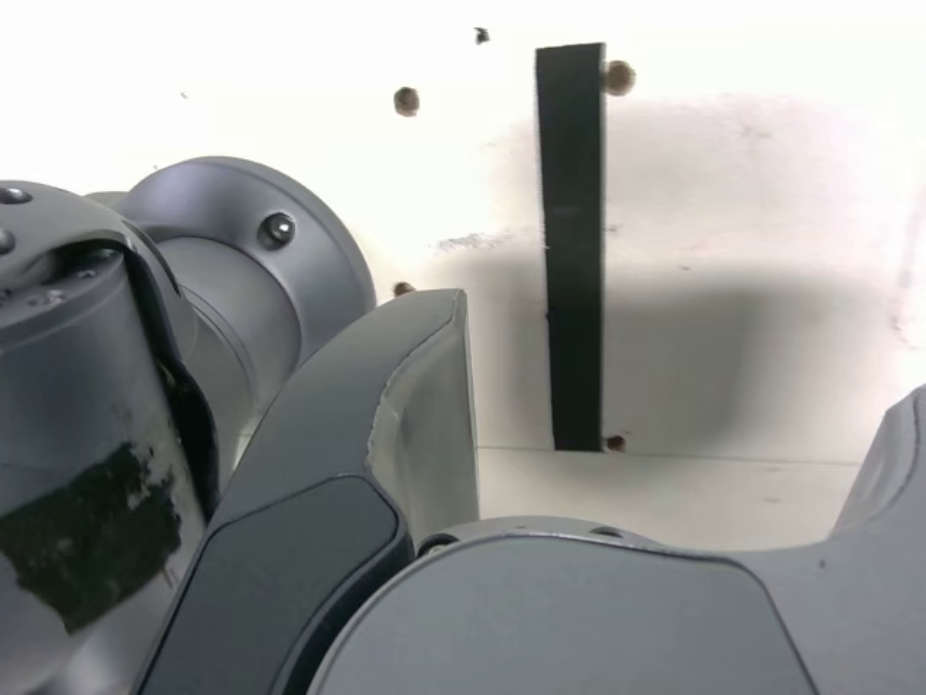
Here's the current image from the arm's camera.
longest extent of the strip near (x=573, y=246):
14.8 cm
the strip near (x=573, y=246) width (real):
1.9 cm
the strip near (x=573, y=246) depth estimate:
19.1 cm
